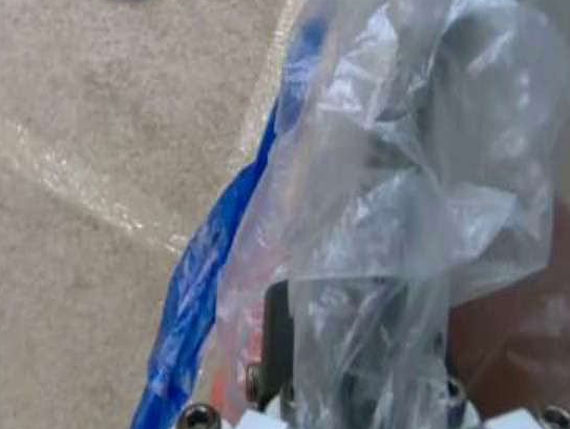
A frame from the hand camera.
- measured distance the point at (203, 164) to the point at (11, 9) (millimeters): 256
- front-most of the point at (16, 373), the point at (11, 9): point at (16, 373)
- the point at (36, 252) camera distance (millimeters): 495
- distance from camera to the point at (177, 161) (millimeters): 584
